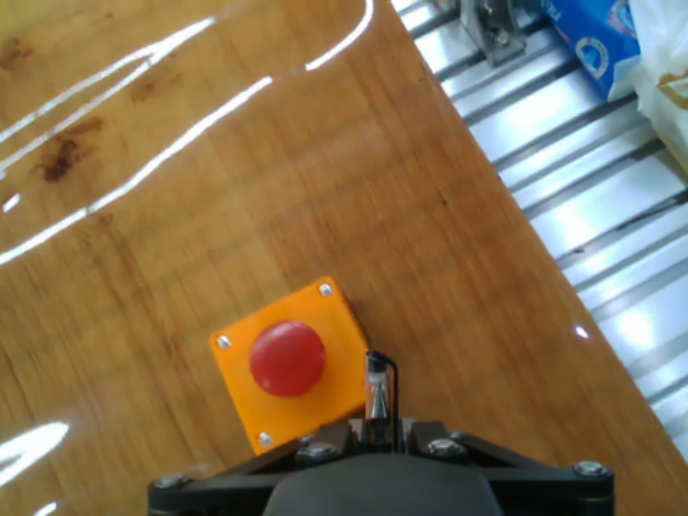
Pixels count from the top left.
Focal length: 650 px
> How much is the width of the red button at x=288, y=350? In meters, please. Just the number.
0.038
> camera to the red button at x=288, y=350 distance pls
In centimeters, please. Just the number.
33.3
